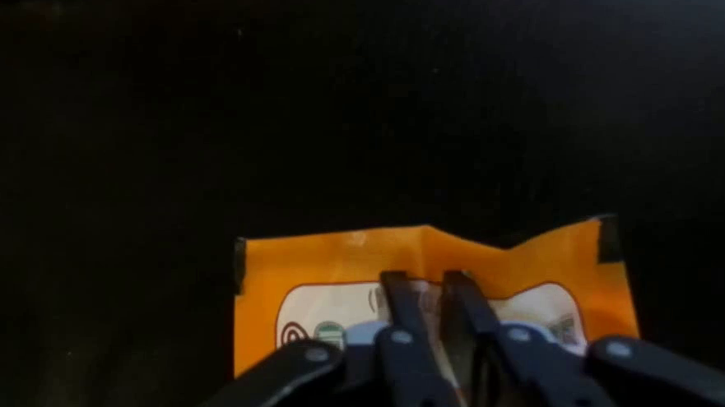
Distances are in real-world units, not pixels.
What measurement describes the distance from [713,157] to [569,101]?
0.060 metres

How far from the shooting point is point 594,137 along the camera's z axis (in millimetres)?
254

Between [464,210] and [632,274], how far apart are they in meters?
0.067

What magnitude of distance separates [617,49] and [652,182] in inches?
2.38

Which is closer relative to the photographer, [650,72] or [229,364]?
[229,364]

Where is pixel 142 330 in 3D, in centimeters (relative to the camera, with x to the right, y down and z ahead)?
(-8.0, 4.6, 21.2)

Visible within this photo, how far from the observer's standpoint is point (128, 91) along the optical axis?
24.4cm

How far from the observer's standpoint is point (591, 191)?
0.246 m

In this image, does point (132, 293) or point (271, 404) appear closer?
point (271, 404)

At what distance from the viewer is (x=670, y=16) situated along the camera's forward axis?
277mm

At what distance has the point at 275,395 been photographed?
0.104 meters

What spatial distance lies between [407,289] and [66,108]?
167 millimetres

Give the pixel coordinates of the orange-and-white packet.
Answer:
(317, 302)

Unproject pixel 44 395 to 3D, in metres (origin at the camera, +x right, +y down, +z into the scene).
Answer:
(-0.112, 0.068, 0.202)

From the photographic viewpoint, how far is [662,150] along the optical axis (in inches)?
10.03

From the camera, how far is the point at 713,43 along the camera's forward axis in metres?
0.274

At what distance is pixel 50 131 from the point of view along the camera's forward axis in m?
0.235

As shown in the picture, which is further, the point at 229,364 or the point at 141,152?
the point at 141,152
